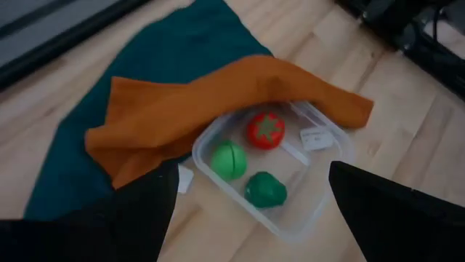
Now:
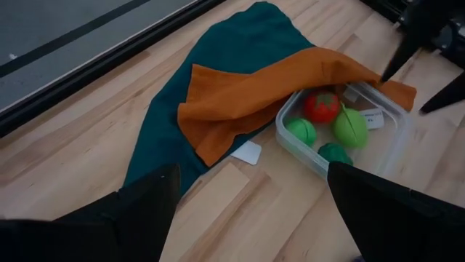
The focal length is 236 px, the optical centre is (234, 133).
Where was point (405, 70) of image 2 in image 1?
[366, 72]
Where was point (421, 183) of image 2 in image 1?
hidden
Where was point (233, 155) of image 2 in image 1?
hidden
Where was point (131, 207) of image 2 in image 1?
on the gripper
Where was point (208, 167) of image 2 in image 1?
hidden
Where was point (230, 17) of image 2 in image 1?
[168, 16]
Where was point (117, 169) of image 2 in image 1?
[16, 208]
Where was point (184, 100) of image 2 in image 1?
[102, 122]
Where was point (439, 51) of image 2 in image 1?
[401, 51]
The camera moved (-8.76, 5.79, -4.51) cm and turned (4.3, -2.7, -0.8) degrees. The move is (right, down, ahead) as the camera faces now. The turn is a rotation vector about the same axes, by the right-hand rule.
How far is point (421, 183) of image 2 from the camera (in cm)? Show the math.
In image 1: hidden, so can't triangulate
Estimated depth ≈ 40.0 cm
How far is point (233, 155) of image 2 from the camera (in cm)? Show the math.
In image 1: hidden, so can't triangulate
Estimated depth ≈ 36.6 cm
